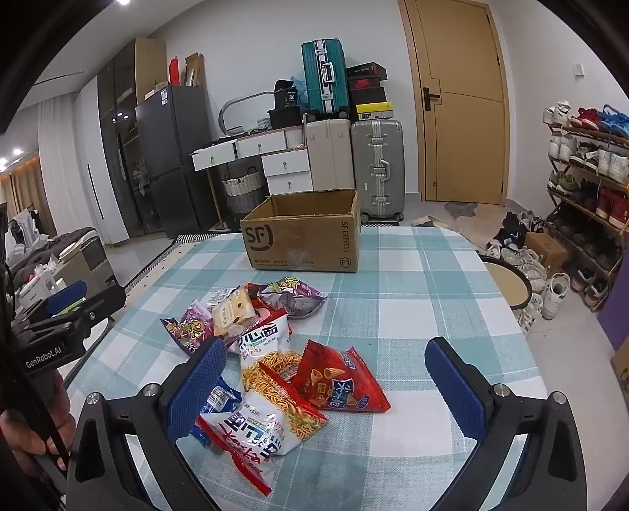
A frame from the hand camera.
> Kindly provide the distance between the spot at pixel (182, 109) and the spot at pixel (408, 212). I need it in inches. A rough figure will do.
Around 96 in
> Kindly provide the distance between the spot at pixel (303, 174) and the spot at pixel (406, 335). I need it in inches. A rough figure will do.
Around 71 in
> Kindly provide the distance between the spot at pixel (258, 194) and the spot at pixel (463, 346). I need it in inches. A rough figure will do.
Around 88 in
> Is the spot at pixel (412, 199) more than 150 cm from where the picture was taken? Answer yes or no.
Yes
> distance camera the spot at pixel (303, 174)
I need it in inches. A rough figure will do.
Around 73 in
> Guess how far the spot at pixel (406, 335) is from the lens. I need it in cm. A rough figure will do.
Around 31 cm
